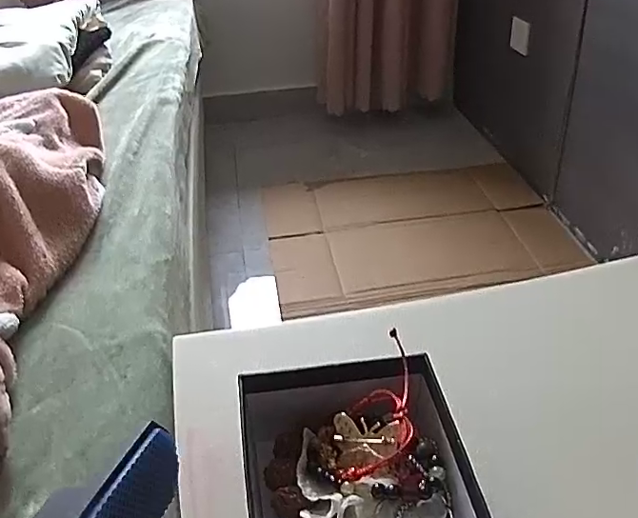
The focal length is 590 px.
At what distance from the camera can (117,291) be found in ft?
1.530

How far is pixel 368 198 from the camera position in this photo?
4.730ft

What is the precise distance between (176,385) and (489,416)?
0.205m

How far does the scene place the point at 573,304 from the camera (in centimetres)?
42.4

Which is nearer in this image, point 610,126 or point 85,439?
point 85,439

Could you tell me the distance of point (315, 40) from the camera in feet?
5.759

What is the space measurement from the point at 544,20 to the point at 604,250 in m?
0.574

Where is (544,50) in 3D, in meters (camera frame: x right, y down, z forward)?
(0.531, -0.508, 1.277)

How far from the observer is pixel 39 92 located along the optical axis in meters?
0.680

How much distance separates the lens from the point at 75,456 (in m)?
0.330

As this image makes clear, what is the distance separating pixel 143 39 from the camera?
1.100 meters

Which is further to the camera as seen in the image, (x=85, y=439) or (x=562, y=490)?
(x=85, y=439)

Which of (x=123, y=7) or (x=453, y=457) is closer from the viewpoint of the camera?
(x=453, y=457)

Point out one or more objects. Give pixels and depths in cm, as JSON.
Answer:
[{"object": "cream table", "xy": [561, 390], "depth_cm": 35.7}, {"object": "bed", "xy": [102, 278], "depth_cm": 47.9}]

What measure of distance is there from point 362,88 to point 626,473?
61.54 inches

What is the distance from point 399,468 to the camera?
0.912 feet

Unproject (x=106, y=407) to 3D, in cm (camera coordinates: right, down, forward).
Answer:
(-14.4, 9.7, 36.5)

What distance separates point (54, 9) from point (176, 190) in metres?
0.523
